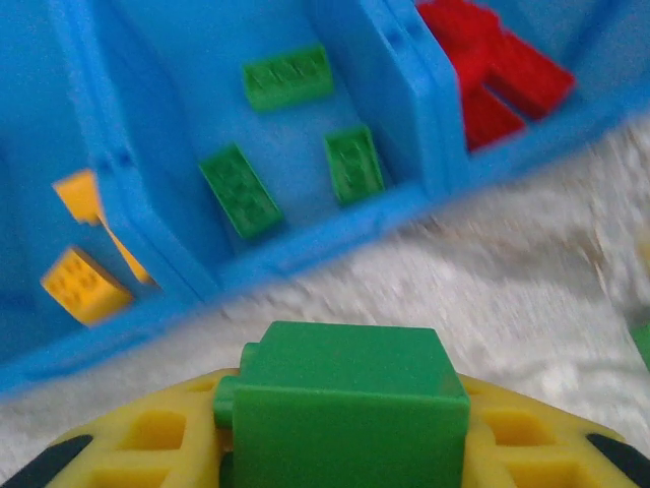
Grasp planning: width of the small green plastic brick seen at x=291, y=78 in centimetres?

~3.6 centimeters

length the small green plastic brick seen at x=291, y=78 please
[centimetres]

~6.5 centimeters

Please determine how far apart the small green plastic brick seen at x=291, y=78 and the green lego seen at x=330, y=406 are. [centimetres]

~28.0 centimeters

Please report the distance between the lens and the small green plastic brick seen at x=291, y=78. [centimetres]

~29.7 centimeters

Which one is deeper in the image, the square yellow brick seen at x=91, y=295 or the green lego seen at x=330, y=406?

The square yellow brick

